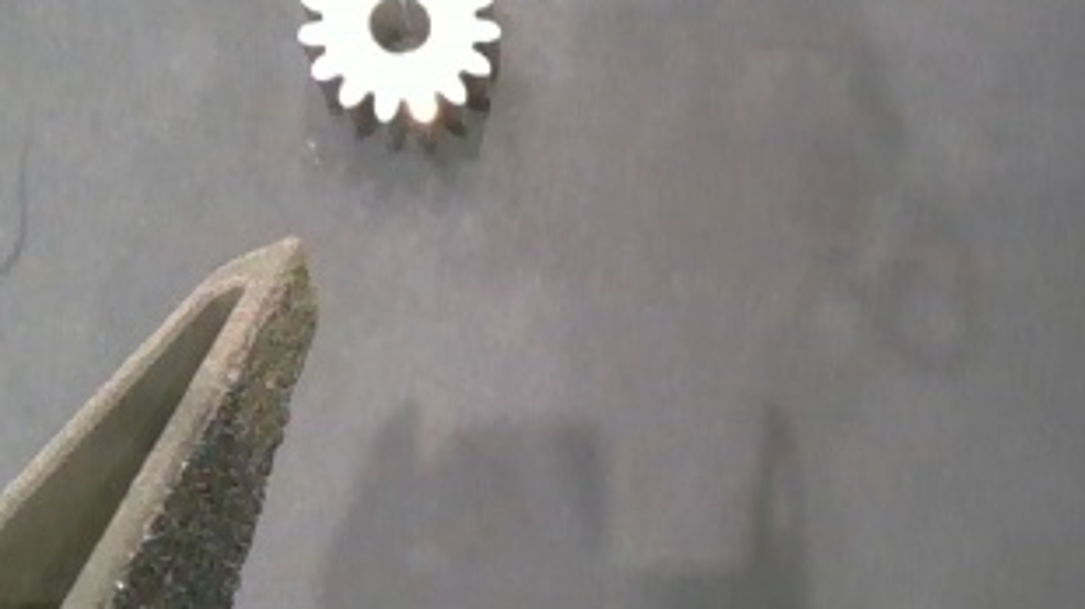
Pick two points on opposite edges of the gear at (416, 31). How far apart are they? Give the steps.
Actual span ≈ 4.7 cm
Opposite edges: (310, 10), (495, 47)
Span in the image = √((495 - 310)² + (47 - 10)²) = 189 px
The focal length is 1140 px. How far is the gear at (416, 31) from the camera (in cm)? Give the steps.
Depth = focal length × actual span / span in the image = 1140 × 4.7 / 189 = 28.3 cm
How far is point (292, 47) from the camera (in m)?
0.315
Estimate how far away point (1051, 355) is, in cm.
34.1
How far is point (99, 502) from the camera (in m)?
0.091
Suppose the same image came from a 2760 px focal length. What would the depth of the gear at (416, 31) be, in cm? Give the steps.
Depth = focal length × actual span / span in the image = 2760 × 4.7 / 189 = 68.6 cm
